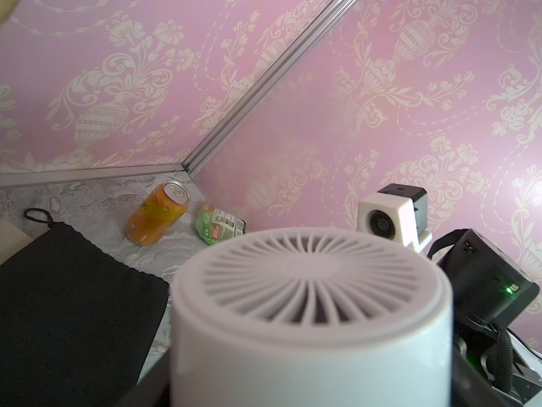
1. Should the end effector go left or right so it's aligned with the black fabric pouch?
left
2. Teleop question: on the wrist feed, do I drive up or down to aim at the black fabric pouch?
down
